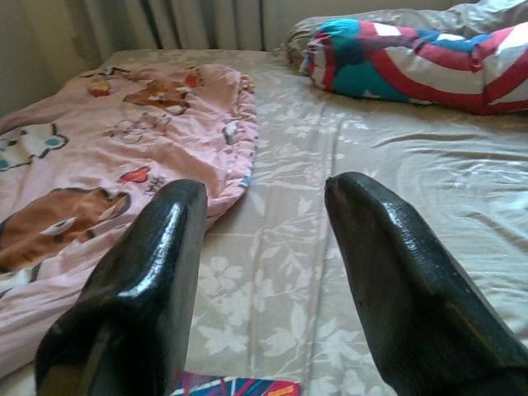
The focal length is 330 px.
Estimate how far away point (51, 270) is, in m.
0.46
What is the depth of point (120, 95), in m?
0.94
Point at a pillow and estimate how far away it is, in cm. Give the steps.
Pixel: (356, 58)
Endpoints: (415, 102), (416, 28)
Apparent size = √((416 - 415)² + (102 - 28)²) = 74 px
Actual size ≈ 20.1 cm
Depth = focal length · actual size / apparent size = 330 · 20.1 / 74 = 89.6 cm
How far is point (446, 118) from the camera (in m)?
0.86
